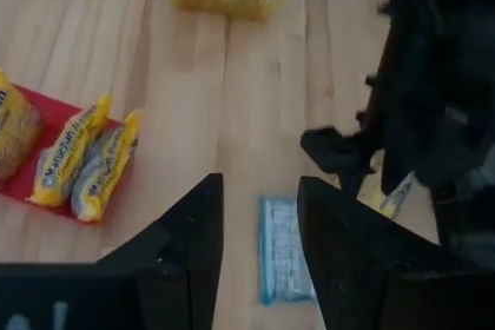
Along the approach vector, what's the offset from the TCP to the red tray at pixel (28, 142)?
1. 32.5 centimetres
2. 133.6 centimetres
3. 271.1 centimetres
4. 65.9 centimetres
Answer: 1. 32.5 centimetres
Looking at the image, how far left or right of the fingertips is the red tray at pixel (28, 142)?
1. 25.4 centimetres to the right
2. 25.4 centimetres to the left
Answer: 2. 25.4 centimetres to the left
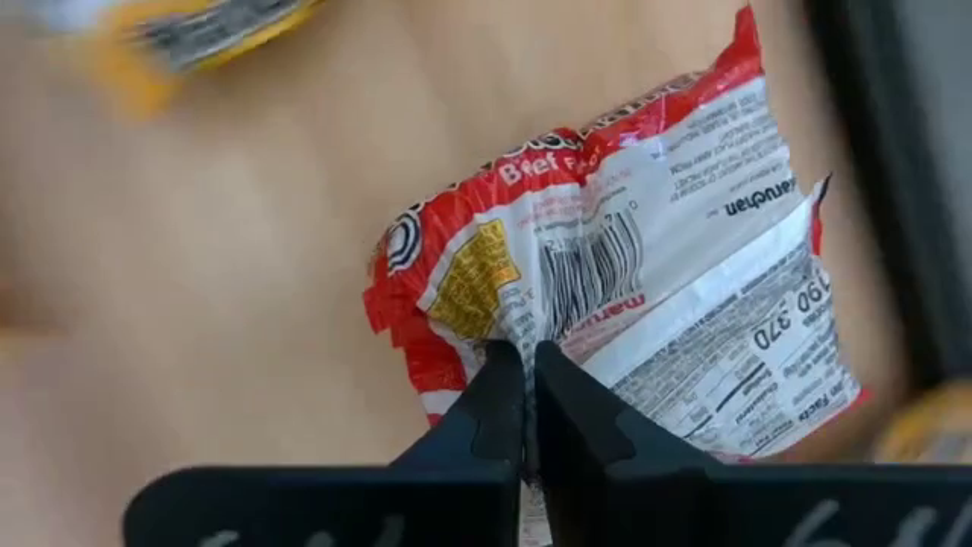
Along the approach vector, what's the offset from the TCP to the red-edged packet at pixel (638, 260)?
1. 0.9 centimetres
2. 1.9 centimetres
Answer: 2. 1.9 centimetres
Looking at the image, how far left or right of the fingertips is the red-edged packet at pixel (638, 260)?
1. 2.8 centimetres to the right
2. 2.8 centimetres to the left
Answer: 1. 2.8 centimetres to the right
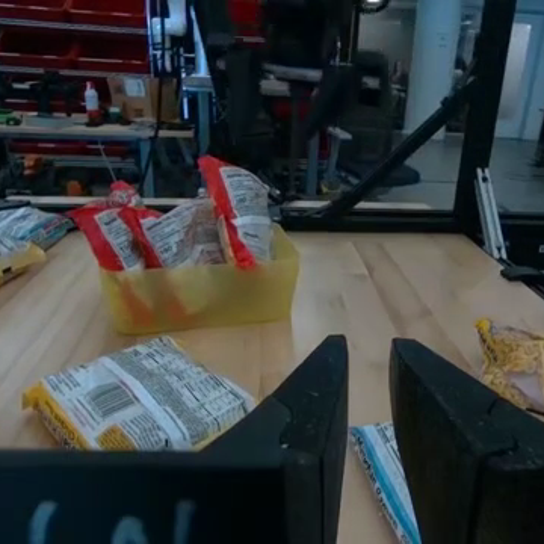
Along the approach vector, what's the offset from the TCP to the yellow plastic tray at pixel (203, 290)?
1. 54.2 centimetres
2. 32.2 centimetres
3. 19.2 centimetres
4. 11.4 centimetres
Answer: 2. 32.2 centimetres
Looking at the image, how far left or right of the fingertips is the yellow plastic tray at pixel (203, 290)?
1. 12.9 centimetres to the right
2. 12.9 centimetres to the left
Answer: 2. 12.9 centimetres to the left
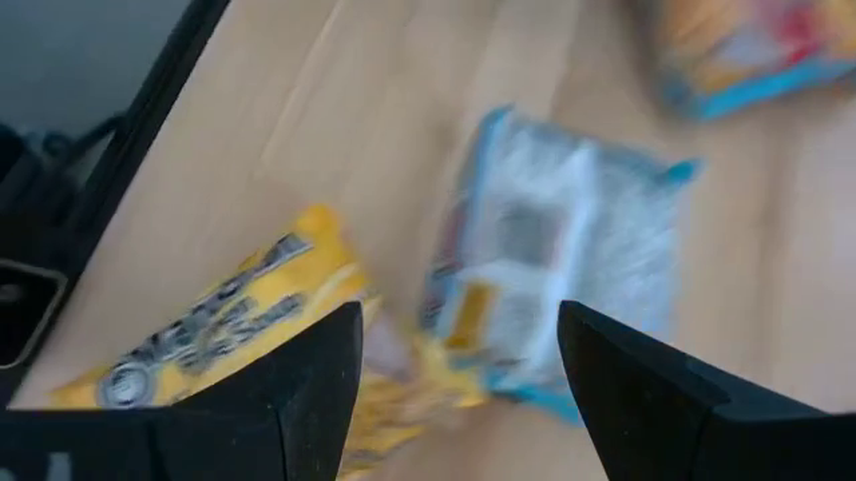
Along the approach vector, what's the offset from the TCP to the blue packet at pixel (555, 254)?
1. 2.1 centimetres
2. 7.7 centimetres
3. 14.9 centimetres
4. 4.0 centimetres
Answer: 2. 7.7 centimetres
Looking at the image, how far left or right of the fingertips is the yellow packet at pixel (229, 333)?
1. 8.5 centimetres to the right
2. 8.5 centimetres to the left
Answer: 2. 8.5 centimetres to the left
